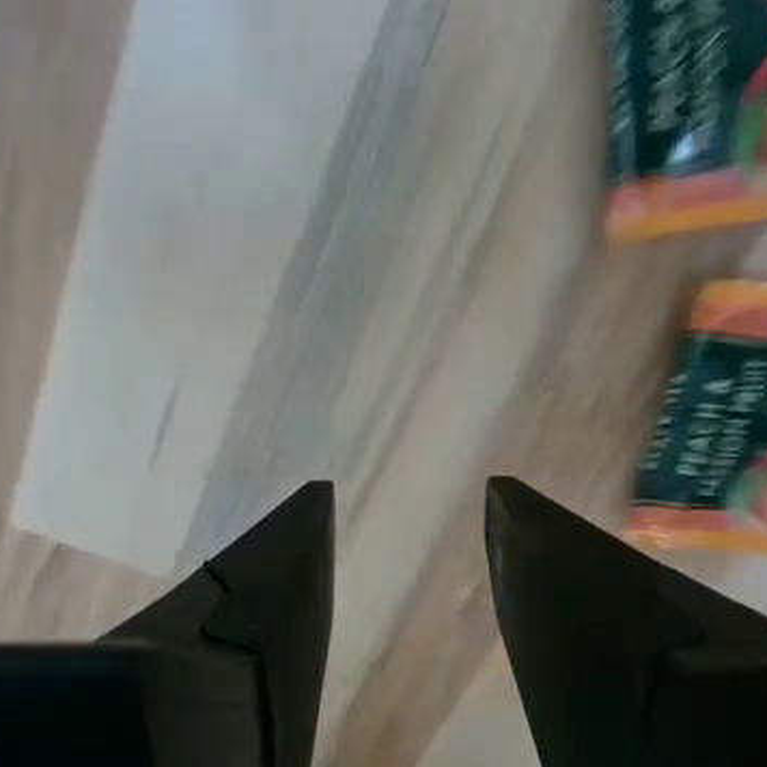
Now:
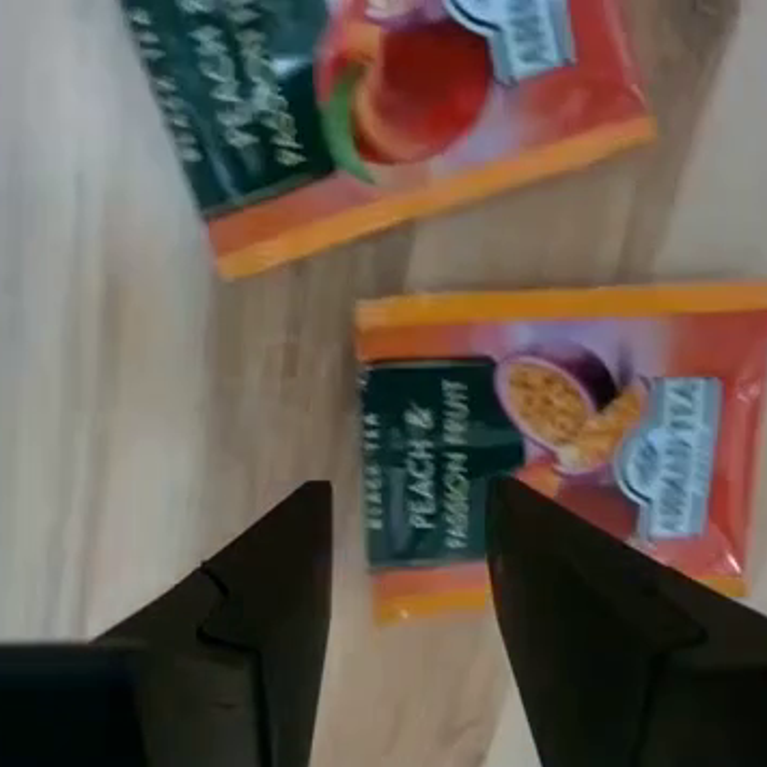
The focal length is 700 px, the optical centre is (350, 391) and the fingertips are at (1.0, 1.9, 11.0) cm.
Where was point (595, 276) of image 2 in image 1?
out of view
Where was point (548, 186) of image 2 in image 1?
out of view
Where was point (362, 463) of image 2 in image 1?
[656, 414]
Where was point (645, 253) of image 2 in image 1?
out of view
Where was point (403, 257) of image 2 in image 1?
[749, 249]
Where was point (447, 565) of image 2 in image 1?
[697, 509]
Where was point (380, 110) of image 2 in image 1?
out of view
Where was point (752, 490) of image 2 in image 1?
out of view
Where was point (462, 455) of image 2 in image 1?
[746, 421]
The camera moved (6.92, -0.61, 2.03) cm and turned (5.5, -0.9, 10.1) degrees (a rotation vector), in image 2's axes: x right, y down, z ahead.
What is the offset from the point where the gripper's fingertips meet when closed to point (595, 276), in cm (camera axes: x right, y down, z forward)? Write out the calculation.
In image 1: out of view, so can't triangulate
Depth by eye ≈ 12.3 cm
Right of the camera = (x - centre x) * depth / focal length = (595 - 350) * 12.3 / 700 = 4.3 cm
Down from the camera = (y - centre y) * depth / focal length = (276 - 391) * 12.3 / 700 = -2.0 cm
Offset = (right, down, depth) - fingertips = (4.3, -2.0, 12.3) - (1.0, 1.9, 11.0) = (3.3, -3.9, 1.3) cm
Between the fingers? no
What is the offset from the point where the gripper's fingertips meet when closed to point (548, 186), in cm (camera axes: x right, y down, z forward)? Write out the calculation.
In image 1: out of view, so can't triangulate
Depth by eye ≈ 11.8 cm
Right of the camera = (x - centre x) * depth / focal length = (548 - 350) * 11.8 / 700 = 3.3 cm
Down from the camera = (y - centre y) * depth / focal length = (186 - 391) * 11.8 / 700 = -3.5 cm
Offset = (right, down, depth) - fingertips = (3.3, -3.5, 11.8) - (1.0, 1.9, 11.0) = (2.3, -5.4, 0.8) cm
Between the fingers? no
